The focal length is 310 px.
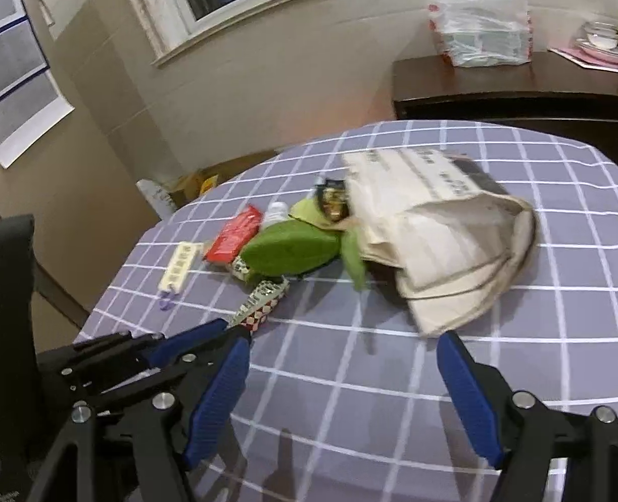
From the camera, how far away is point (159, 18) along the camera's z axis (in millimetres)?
840

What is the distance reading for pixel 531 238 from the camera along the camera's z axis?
5.36 inches

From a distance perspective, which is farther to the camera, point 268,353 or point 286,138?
point 286,138

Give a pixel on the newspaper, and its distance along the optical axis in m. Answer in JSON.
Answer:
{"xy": [440, 242], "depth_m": 0.163}

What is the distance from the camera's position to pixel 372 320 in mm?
173

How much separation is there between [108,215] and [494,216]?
3.318 ft

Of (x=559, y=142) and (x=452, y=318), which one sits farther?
(x=559, y=142)

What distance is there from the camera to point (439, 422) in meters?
0.119

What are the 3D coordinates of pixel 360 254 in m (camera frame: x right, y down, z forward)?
(0.025, 0.002, 0.153)

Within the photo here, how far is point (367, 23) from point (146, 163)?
3.901 feet

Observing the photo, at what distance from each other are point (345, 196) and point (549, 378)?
0.551 ft

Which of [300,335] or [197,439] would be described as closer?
[197,439]

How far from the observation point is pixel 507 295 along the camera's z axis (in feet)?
0.485

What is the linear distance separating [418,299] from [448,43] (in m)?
0.763

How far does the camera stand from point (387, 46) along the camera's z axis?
80.6 centimetres

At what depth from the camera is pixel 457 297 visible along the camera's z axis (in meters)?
0.149

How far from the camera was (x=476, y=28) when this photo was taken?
1.738ft

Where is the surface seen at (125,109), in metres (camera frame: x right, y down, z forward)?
(-0.872, -0.651, 1.163)
